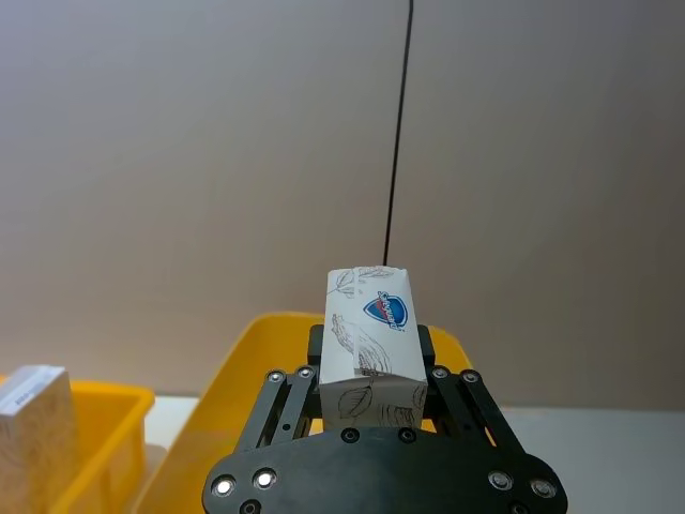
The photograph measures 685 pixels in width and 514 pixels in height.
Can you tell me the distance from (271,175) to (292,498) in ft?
1.159

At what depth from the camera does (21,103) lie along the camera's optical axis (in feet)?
1.265

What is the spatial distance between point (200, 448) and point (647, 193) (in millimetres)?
494

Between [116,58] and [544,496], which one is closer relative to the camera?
[544,496]

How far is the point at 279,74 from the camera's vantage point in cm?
39.7

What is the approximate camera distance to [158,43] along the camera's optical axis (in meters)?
0.382

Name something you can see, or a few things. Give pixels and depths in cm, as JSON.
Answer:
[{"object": "blue shield logo", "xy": [387, 311], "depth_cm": 15.4}]

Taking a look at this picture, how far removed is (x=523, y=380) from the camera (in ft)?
1.653

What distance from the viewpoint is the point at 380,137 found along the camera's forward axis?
1.374ft

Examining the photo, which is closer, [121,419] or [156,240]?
[121,419]

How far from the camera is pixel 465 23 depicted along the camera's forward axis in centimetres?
39.5

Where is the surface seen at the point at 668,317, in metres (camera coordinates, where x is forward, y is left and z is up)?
(0.489, -0.381, -0.071)

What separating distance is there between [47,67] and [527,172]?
472 mm

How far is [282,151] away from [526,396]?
40.6cm

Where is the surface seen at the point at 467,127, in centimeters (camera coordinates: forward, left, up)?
(42.0, -12.3, 12.9)

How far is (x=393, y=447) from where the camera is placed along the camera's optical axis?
11.4 centimetres

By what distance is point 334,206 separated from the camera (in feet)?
1.423

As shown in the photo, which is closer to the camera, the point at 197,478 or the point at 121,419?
the point at 197,478
